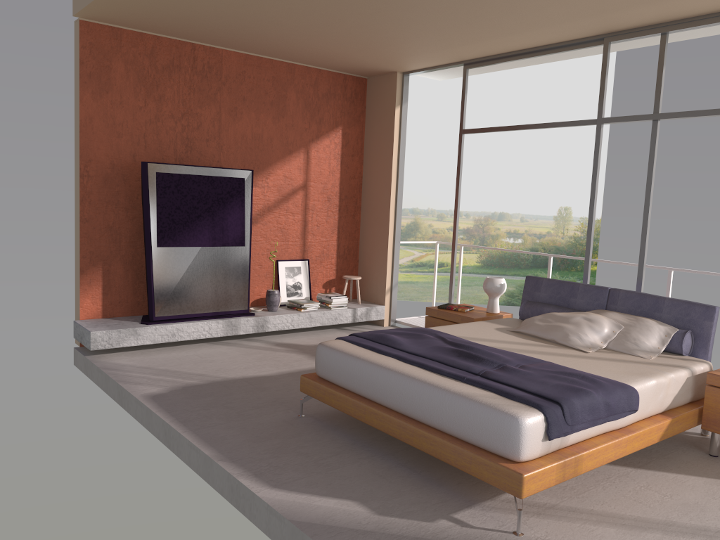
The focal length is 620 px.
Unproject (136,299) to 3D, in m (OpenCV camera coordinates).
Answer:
(-2.33, 0.30, 6.50)

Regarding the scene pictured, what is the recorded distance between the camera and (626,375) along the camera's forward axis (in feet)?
12.9

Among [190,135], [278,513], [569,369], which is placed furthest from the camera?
[190,135]

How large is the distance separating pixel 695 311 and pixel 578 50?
9.65ft

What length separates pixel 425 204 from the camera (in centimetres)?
2456

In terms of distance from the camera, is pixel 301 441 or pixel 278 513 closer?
pixel 278 513

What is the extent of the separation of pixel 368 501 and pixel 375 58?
5.12 m

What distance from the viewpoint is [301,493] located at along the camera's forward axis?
3349mm

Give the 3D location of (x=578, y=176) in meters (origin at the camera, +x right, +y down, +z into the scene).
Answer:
(8.52, -3.63, 24.33)

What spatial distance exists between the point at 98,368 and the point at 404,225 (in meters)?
19.8

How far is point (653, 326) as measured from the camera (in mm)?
4625

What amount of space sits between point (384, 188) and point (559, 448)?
16.4 feet

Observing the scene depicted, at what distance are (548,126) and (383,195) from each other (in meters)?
2.39

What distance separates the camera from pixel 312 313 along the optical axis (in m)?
7.21

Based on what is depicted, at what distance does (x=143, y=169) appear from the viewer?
603 cm

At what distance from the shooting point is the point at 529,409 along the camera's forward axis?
3187mm

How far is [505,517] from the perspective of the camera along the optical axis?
3.20m

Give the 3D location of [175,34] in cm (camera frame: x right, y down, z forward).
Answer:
(-186, -238, 630)

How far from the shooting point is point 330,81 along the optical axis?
7686 millimetres

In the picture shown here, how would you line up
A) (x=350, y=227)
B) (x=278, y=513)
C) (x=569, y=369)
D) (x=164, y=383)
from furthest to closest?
(x=350, y=227) > (x=164, y=383) > (x=569, y=369) > (x=278, y=513)

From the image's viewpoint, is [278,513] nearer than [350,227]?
Yes

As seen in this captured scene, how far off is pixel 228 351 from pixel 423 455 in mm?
2959

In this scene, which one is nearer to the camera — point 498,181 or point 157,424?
point 157,424
